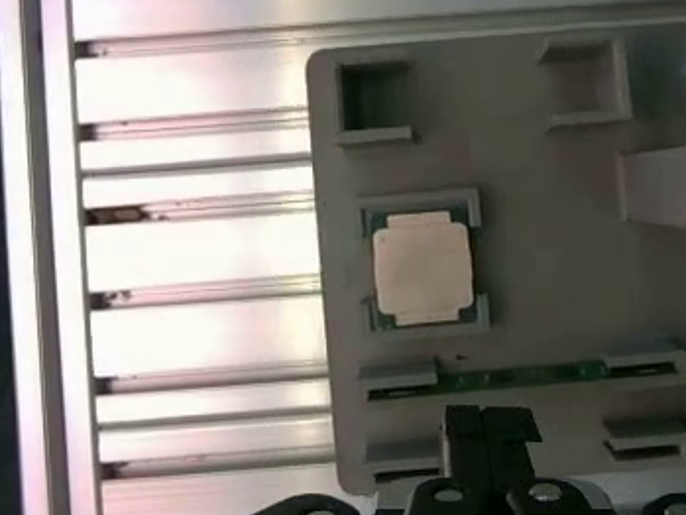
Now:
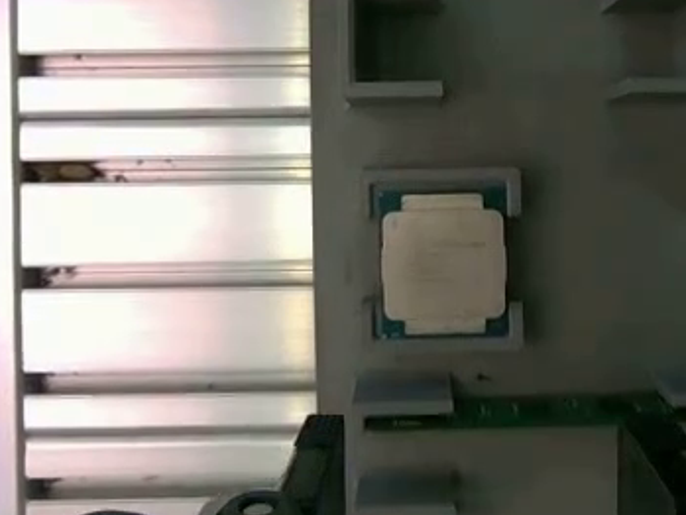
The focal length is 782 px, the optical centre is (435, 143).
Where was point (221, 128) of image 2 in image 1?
[241, 173]
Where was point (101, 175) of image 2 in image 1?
[147, 216]
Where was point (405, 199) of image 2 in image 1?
[390, 219]
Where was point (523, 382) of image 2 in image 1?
[493, 359]
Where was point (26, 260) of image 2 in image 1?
[92, 287]
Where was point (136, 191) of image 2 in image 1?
[177, 226]
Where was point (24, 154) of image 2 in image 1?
[86, 203]
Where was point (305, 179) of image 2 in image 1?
[310, 209]
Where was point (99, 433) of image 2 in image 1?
[157, 423]
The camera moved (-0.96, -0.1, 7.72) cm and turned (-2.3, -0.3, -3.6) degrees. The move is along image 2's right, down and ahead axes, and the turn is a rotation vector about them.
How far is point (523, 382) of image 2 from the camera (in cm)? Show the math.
Same point in image 1: (493, 359)
Lens distortion: small
Corrected for the turn = (493, 359) rotated by (2.3, 0.3, 3.6) degrees = (484, 329)
Disparity in y = 329 - 382 = -53 px
Pixels from centre = 329 - 143 = 186 px
Depth = (focal length · move down - pixels from centre · move ahead) / disparity = (782 · (-0.1) - 186 · 7.72) / (-53) = (-78.2 - 1435.92) / (-53) = -1514.12 / (-53) = 28.6 cm
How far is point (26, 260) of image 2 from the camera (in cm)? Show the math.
Same point in image 1: (92, 287)
Lens distortion: small
Corrected for the turn = (92, 287) rotated by (2.3, 0.3, 3.6) degrees = (92, 233)
Disparity in x = 92 - 26 = 66 px
Pixels from centre = 92 - 435 = -343 px
Depth = (focal length · move right - pixels from centre · move ahead) / disparity = (782 · (-0.96) - (-343) · 7.72) / 66 = (-750.72 - (-2647.96)) / 66 = 1897.24 / 66 = 28.7 cm
